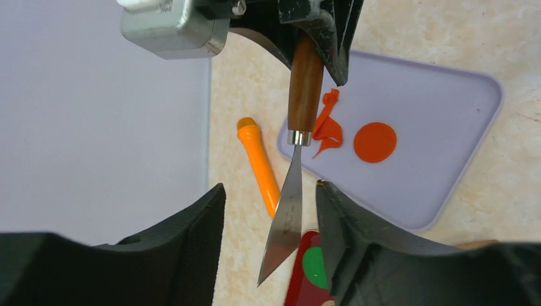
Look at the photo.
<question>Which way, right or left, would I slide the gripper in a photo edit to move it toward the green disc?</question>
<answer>Right</answer>
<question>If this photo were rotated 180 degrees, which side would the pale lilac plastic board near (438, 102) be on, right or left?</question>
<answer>Left</answer>
